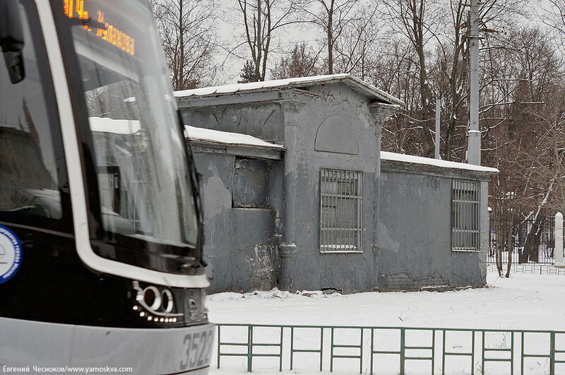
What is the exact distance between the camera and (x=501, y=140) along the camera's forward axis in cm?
3838

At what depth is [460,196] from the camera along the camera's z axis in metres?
18.9

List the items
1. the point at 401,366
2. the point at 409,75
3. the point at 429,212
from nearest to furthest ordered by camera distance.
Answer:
1. the point at 401,366
2. the point at 429,212
3. the point at 409,75

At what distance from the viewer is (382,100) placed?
17094mm

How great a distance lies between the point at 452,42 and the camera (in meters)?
32.3

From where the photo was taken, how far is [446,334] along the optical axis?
1048 centimetres

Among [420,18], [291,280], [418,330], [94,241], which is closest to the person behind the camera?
[94,241]

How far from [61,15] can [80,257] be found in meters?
1.14

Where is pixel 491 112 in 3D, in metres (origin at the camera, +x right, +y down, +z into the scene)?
(9.88, -3.54, 39.28)

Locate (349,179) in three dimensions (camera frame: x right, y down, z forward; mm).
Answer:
(1326, -168, 16484)

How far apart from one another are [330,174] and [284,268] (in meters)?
2.18

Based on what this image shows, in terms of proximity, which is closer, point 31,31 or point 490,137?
point 31,31

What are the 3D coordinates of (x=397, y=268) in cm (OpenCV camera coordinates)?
(241, 169, 1739)

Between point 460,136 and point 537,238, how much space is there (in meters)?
7.55

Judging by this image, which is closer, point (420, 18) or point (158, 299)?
point (158, 299)

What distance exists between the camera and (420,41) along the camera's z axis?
105ft

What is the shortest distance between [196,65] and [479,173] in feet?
57.5

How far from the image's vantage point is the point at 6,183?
3.75 metres

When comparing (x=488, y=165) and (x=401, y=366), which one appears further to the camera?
(x=488, y=165)

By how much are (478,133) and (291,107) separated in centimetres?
842

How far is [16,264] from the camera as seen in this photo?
3.63m

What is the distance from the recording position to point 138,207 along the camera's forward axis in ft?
13.5

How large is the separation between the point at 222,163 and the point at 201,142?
30.3 inches
